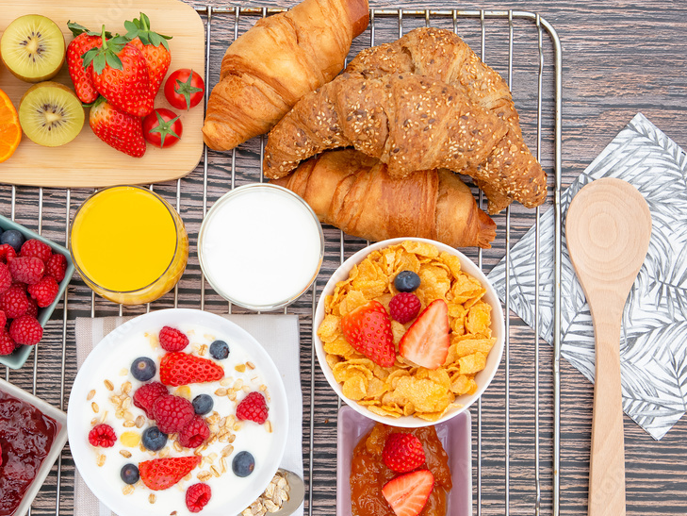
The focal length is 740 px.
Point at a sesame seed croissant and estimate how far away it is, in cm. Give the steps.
Location: (407, 133)
Edges: (286, 114), (535, 159)
Size in pixels = √((535 - 286)² + (159 - 114)²) = 253 px
Real size ≈ 16.1 cm
Depth = focal length × real size / size in pixels = 740 × 16.1 / 253 = 47.1 cm
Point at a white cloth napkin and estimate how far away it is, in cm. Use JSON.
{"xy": [291, 459], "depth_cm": 51.9}
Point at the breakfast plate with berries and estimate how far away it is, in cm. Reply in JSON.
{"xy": [177, 419], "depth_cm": 45.6}
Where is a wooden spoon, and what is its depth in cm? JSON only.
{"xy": [607, 291], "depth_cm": 53.3}
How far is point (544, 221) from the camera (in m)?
0.54
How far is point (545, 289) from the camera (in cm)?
53.6
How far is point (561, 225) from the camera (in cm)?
53.6
